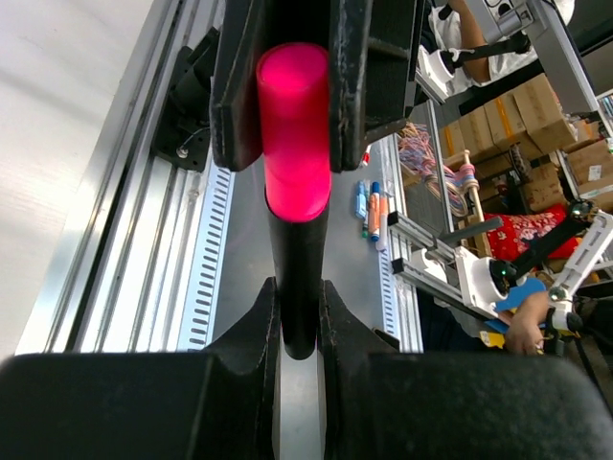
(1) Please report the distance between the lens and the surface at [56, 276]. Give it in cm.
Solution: Somewhere near 33.5 centimeters.
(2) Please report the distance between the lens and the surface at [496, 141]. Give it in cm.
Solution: Somewhere near 350.9 centimeters.
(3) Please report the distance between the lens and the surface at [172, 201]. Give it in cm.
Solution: Somewhere near 44.4 centimeters.
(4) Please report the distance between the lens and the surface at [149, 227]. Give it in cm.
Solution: Somewhere near 41.5 centimeters.
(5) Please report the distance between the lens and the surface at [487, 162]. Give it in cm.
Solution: Somewhere near 373.3 centimeters.
